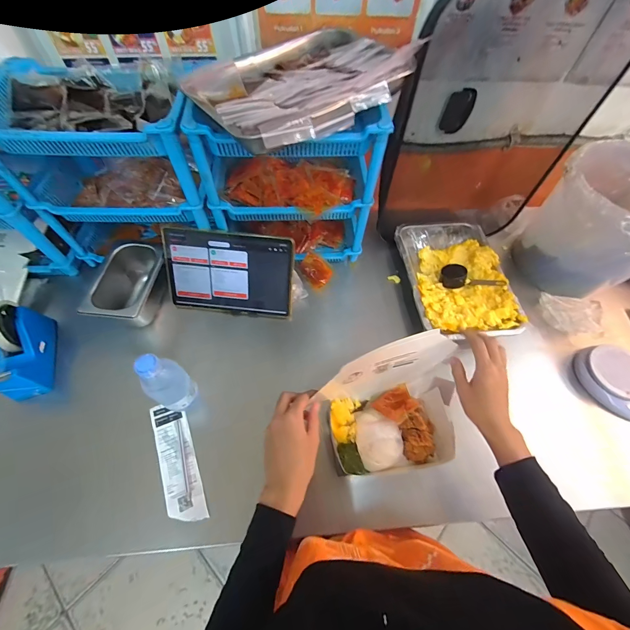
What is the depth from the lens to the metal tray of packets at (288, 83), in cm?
43.9
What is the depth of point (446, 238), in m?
0.642
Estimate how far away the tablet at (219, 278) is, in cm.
60.9
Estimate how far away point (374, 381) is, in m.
0.417
